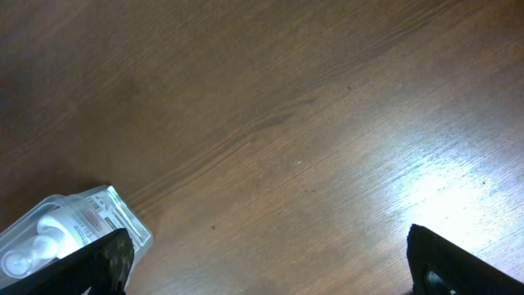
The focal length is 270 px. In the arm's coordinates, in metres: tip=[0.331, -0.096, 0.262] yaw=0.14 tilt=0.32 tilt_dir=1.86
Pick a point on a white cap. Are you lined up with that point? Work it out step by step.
White cap: at (33, 253)
Spot straight below the gripper: (270, 149)
Gap right in the picture ~ -0.243 m
Gap up in the picture ~ -0.099 m
Picture right, in the arm's axes = (cos(yaw), sin(yaw)) = (cos(0.14), sin(0.14)) = (0.990, 0.140)
Picture up, in the arm's axes = (-sin(yaw), cos(yaw)) = (-0.140, 0.990)
Move = gap right * picture right + gap up * picture up = -0.243 * (0.990, 0.140) + (-0.099) * (-0.140, 0.990) = (-0.227, -0.132) m
Goal = tip + move = (0.331, -0.096) + (-0.227, -0.132) = (0.104, -0.228) m
Distance to move = sqrt((-0.227)**2 + (-0.132)**2) = 0.263 m
Lined up (within 0.02 m)? 0.263 >= 0.02, so no
